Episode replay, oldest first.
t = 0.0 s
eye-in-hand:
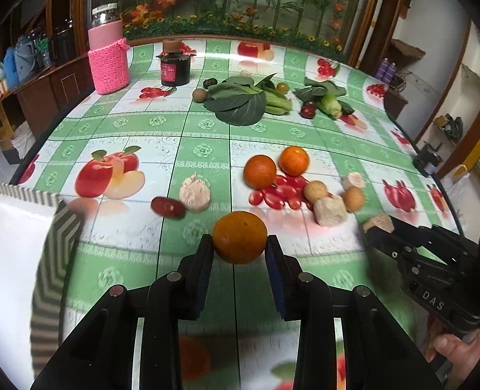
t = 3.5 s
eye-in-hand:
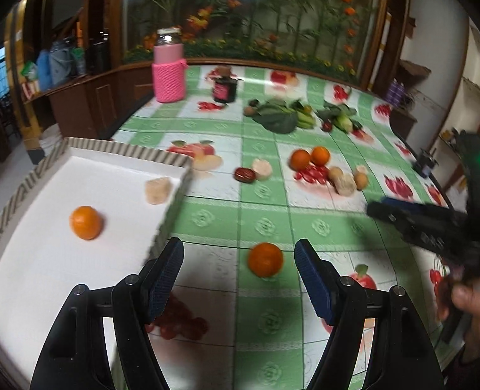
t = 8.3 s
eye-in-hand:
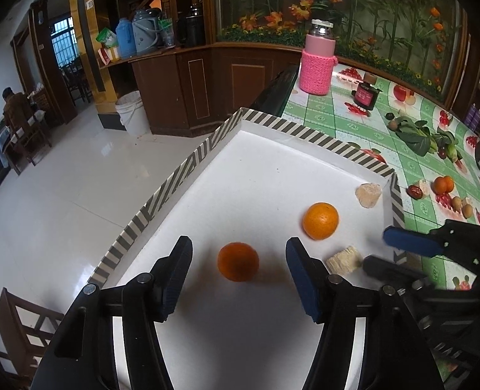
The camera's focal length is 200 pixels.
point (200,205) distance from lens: 0.186 meters
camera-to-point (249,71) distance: 1.116 meters
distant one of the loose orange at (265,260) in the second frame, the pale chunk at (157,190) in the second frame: the pale chunk
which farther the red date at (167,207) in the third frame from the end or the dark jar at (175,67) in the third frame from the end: the dark jar
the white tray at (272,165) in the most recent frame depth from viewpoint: 0.226 meters
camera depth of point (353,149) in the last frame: 0.208 meters
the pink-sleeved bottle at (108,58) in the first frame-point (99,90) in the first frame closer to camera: the pink-sleeved bottle at (108,58) in the first frame
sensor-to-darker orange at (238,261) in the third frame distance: 0.132 meters
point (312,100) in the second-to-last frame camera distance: 0.516 meters
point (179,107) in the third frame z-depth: 1.300 meters
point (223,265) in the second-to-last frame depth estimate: 0.170 meters
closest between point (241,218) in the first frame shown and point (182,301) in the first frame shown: point (182,301) in the first frame shown
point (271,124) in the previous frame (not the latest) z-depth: 0.357 meters
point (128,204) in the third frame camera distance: 1.130 meters
